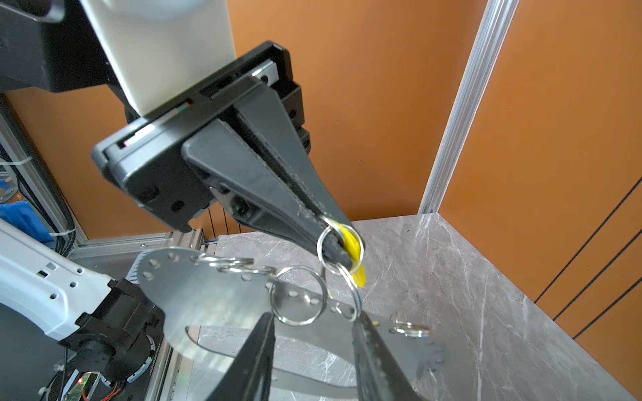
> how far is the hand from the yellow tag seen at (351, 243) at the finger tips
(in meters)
0.036 meters
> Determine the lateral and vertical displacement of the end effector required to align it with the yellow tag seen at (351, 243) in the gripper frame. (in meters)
right: 0.016 meters; up: 0.031 meters
